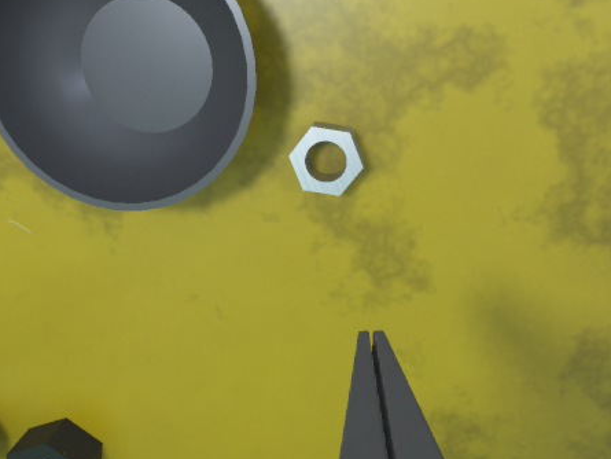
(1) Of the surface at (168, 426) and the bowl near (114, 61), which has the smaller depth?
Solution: The bowl near (114, 61).
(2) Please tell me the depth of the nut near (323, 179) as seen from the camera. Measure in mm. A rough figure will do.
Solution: 246 mm.
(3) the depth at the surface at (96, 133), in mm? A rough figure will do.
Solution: 251 mm.
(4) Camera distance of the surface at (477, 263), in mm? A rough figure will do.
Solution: 260 mm.
